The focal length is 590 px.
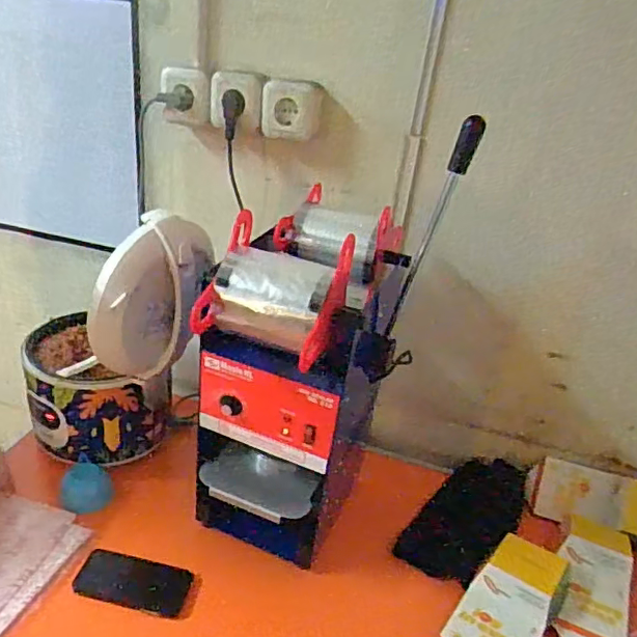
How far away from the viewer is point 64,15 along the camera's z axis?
3.396ft

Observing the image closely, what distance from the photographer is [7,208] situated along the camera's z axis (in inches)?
47.49

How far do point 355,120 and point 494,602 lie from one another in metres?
0.729

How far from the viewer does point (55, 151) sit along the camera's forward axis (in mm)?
1135

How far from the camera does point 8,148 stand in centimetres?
116.0

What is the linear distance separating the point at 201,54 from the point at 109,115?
218 mm

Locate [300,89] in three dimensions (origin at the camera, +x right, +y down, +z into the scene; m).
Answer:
(-0.031, -0.338, 0.924)

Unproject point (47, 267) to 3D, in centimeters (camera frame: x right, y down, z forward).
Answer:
(-58.6, -11.0, 123.6)

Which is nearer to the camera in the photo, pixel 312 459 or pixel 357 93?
pixel 312 459

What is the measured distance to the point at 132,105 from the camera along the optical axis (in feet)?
3.417

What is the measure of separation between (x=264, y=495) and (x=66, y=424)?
0.357m

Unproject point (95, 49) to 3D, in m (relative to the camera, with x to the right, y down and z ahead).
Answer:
(-0.385, -0.459, 1.031)

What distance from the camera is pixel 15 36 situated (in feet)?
3.515

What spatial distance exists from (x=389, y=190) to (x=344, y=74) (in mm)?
185

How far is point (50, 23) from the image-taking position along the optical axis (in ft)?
3.438

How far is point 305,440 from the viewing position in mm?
756

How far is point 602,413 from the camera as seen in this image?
0.902 m

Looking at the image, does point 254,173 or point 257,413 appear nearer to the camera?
point 257,413

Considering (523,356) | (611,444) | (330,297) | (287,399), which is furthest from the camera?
(523,356)

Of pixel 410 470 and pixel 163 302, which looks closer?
pixel 163 302

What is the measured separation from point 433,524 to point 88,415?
0.596 metres

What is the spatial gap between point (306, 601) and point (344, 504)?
0.540 ft

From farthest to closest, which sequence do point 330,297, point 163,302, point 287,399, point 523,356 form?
1. point 523,356
2. point 163,302
3. point 287,399
4. point 330,297
